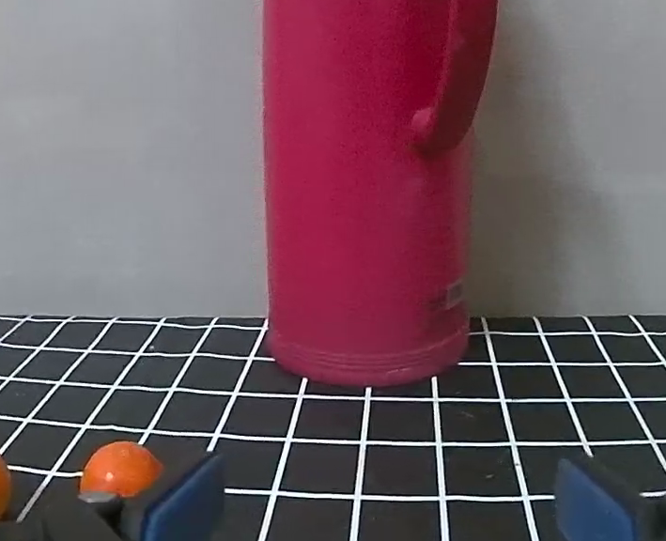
Operator: what's the real distance point <329, 101> to point <487, 451>
Report lengths in cm.
Robot: 20.2 cm
Operator: Checking: how far is point <397, 296> from point <415, 517>? Report lengths in cm.
Robot: 14.1 cm
Operator: camera to point <364, 126> distance pls
Report lengths in cm.
Robot: 36.9 cm
Operator: I'd like the distance from the camera to point <582, 32>. Report lengths in cm.
Robot: 45.9 cm
Operator: From the camera, how far is point <415, 517>? Report lengths in cm.
Robot: 29.2 cm
Operator: Depth to point <487, 451>, please. Report lengths in cm.
Robot: 34.0 cm
Operator: is point <397, 296> further away than 75 cm from cam
Robot: Nope
